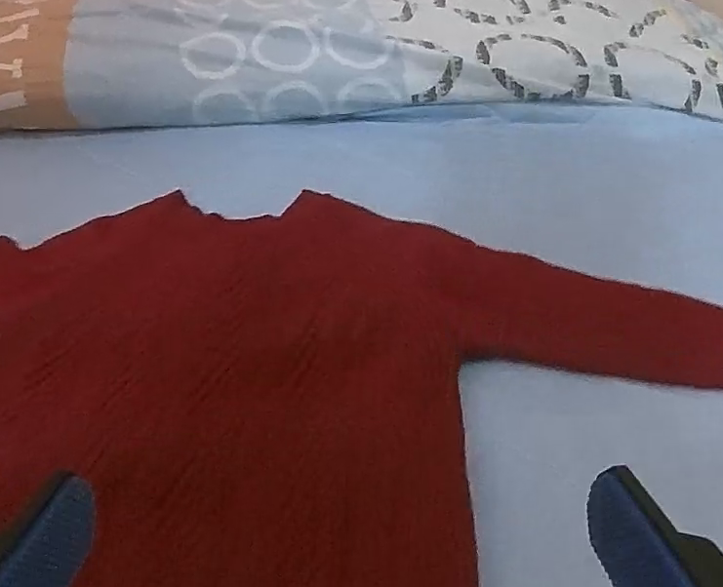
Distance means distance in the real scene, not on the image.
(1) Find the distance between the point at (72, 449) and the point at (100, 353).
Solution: Approx. 4.1 inches.
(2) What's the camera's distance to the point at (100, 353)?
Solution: Approx. 18.7 inches.
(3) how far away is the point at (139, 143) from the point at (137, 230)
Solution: Approx. 9.8 inches.
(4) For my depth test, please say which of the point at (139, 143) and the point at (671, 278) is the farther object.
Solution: The point at (139, 143).
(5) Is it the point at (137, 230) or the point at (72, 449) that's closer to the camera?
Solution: The point at (72, 449).
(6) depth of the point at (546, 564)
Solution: Approx. 13.7 inches.
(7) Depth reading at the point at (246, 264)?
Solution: Approx. 22.3 inches.
